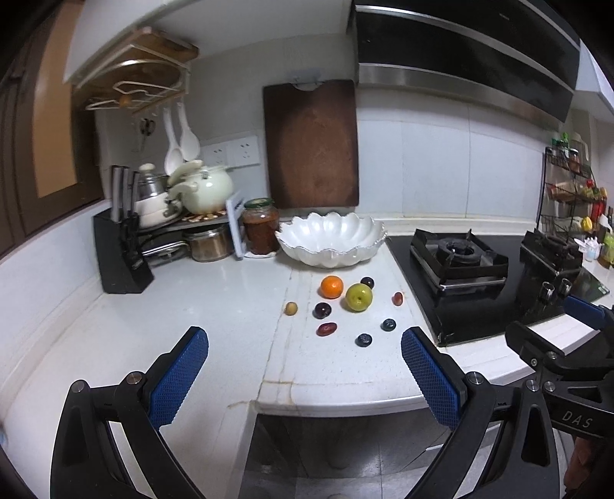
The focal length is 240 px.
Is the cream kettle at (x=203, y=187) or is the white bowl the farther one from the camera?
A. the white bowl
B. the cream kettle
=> A.
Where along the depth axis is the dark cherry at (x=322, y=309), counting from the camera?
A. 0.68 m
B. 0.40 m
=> B.
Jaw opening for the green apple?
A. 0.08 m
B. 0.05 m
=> B.
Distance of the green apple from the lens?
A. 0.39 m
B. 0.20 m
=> A.
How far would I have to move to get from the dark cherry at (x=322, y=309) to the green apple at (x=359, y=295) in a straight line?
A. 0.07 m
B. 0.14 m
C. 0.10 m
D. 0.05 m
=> A.
